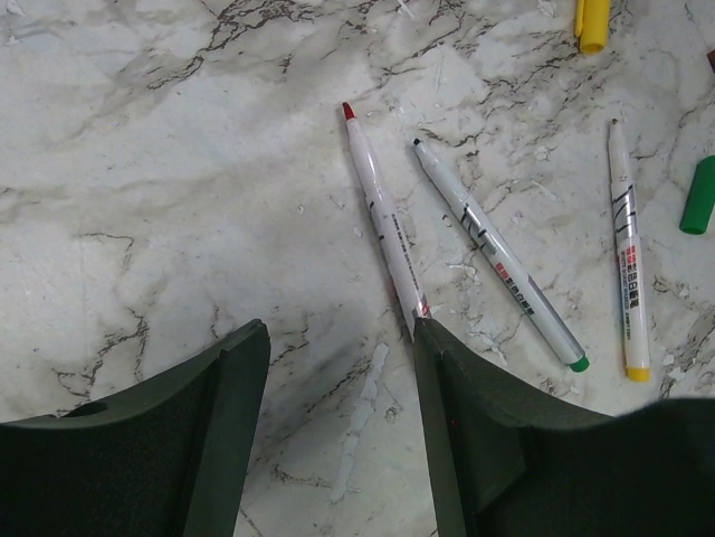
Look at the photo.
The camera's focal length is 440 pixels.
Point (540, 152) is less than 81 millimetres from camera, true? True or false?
False.

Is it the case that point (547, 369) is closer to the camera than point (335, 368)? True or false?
False.

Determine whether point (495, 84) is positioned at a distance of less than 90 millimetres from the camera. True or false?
False.

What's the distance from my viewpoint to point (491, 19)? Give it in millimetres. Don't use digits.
One hundred ninety-two millimetres.

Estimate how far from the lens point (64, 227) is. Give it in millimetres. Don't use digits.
One hundred thirty-seven millimetres.

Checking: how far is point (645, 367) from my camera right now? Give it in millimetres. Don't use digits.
Two hundred fourteen millimetres.

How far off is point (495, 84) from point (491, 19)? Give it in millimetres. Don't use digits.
Twenty-eight millimetres.

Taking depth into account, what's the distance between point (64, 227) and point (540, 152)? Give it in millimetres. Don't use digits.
One hundred ninety-three millimetres.

